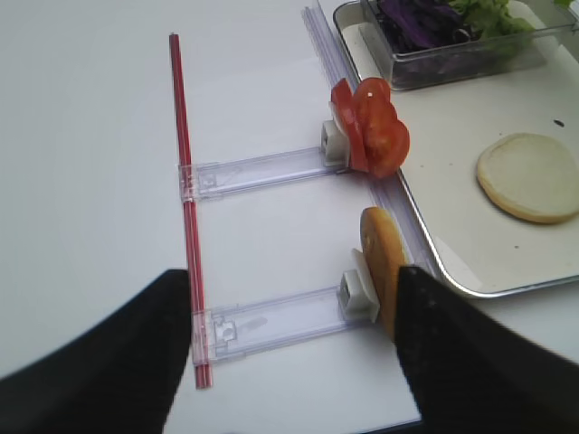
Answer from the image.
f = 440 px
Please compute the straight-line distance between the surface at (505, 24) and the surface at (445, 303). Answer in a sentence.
The direct distance between the surface at (505, 24) and the surface at (445, 303) works out to 45.4 cm.
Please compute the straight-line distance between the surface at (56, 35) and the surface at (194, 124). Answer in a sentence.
The direct distance between the surface at (56, 35) and the surface at (194, 124) works out to 23.5 cm.
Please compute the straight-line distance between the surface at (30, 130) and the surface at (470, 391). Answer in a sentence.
The direct distance between the surface at (30, 130) and the surface at (470, 391) works out to 48.9 cm.
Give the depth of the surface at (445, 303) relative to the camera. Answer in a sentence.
The range from the camera to the surface at (445, 303) is 9.5 cm.
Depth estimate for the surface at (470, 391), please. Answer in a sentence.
Looking through the camera, the surface at (470, 391) is about 7.8 cm away.
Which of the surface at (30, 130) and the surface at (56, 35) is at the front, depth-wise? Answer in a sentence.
Of the surface at (30, 130) and the surface at (56, 35), the one in front from the camera's view is the surface at (30, 130).
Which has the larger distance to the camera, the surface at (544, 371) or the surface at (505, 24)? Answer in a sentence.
Between the surface at (544, 371) and the surface at (505, 24), the greater distance from the camera belongs to the surface at (505, 24).
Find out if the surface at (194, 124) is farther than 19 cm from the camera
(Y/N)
Y
